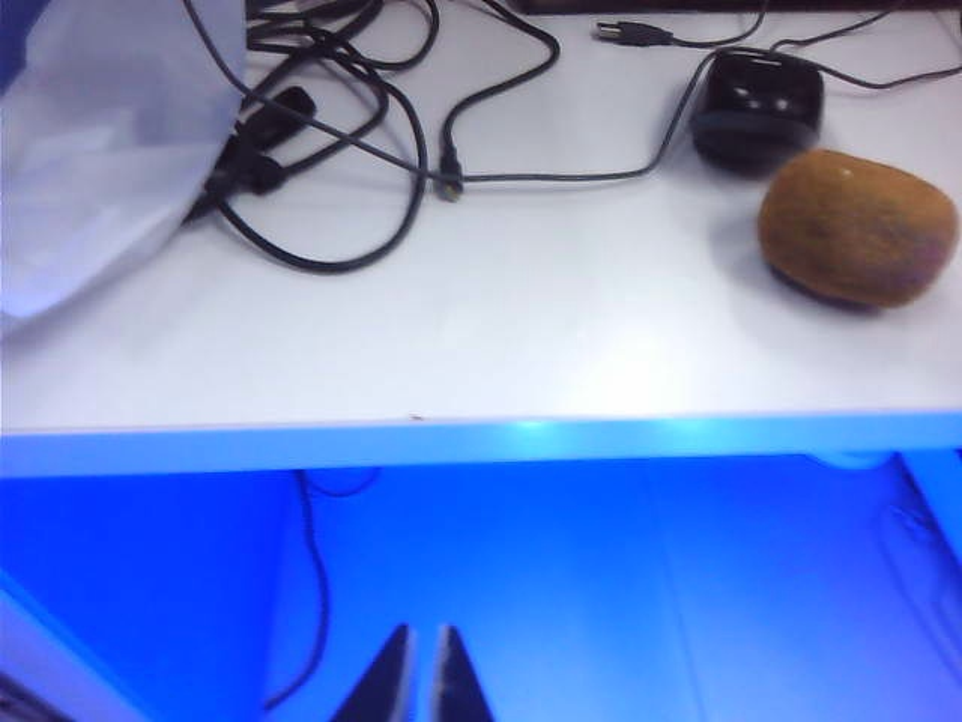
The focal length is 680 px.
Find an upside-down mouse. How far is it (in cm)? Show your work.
Position in the image: (758, 107)
Edges: (702, 95), (818, 134)
Apparent span = √((818 - 702)² + (134 - 95)²) = 122 px
Physical span ≈ 5.2 cm
Distance from the camera = focal length · physical span / apparent span = 680 · 5.2 / 122 = 29.0 cm
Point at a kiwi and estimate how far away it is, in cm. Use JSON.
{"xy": [857, 227], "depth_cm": 24.6}
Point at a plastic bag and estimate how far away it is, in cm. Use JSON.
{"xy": [104, 149], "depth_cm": 26.2}
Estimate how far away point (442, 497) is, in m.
1.032
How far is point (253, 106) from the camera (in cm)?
30.9
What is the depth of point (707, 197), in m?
0.307
